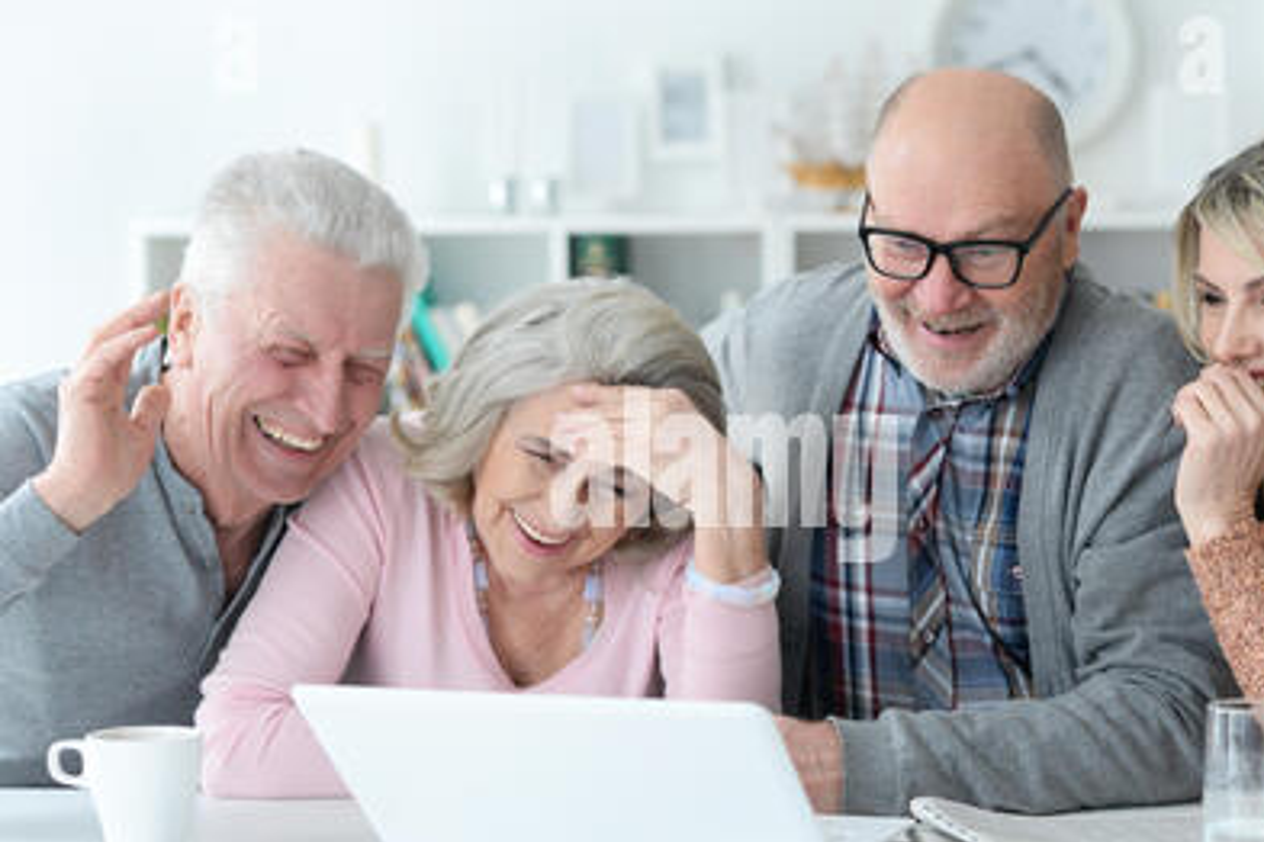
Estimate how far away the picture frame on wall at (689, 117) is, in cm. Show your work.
Endpoints: (689, 64), (689, 158)
Real span ≈ 21.7 cm
Apparent span = 158 − 64 = 94 px
Focal length ≈ 1880 px
Distance from the camera = focal length × real span ÷ apparent span = 1880 × 21.7 ÷ 94 = 434.0 cm
